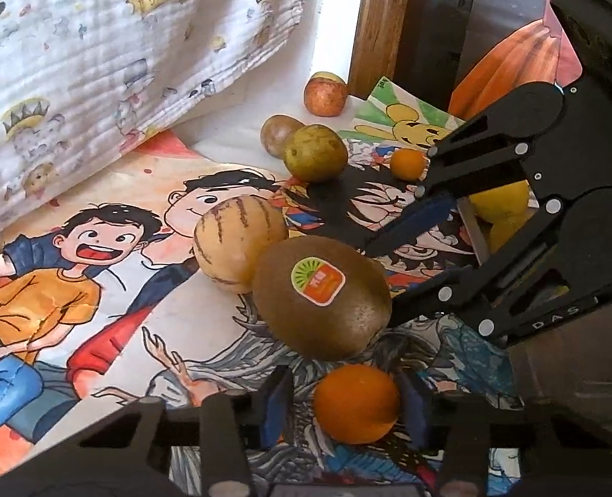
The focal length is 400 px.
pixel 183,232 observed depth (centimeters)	26.0
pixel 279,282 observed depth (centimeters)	15.9
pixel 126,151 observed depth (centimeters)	29.2
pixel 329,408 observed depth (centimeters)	13.1
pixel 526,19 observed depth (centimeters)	61.4
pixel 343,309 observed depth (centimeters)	15.2
